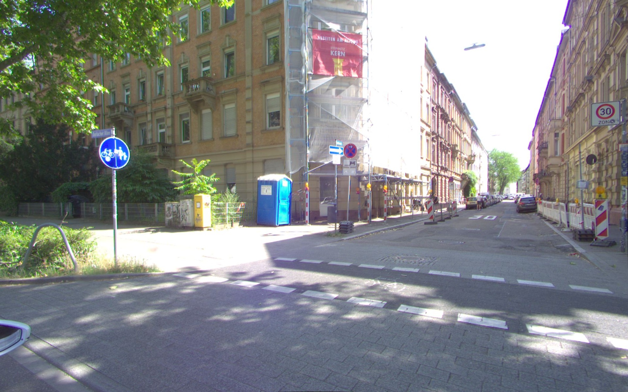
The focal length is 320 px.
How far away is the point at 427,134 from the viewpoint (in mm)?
33377

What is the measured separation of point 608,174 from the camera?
17.0 metres

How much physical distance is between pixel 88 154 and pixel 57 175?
9.77 ft

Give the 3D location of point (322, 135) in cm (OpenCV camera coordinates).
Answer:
(42, -333, 1662)

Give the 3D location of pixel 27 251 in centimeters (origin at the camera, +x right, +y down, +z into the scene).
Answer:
(-549, 90, 615)

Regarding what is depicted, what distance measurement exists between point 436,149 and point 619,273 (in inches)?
1323

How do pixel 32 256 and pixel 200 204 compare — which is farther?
pixel 200 204

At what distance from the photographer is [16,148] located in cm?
2228

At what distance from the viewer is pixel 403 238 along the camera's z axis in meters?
11.8

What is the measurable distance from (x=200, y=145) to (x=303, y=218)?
32.2 feet

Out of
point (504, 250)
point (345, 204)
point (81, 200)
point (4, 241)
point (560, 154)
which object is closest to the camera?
point (4, 241)

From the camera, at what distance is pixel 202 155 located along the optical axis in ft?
71.7

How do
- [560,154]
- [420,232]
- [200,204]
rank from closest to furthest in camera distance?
1. [200,204]
2. [420,232]
3. [560,154]

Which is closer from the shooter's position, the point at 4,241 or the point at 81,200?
the point at 4,241

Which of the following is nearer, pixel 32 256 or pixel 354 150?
pixel 32 256

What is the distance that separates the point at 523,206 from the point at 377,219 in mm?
18320

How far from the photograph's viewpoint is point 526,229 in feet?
48.6

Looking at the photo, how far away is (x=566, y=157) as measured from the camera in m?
29.7

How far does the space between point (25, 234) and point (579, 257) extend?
1384cm

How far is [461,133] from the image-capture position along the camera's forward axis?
54422 millimetres

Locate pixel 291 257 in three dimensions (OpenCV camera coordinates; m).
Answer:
(-0.55, 1.29, 7.75)

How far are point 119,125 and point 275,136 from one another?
16687 mm

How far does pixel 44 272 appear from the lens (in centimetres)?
600
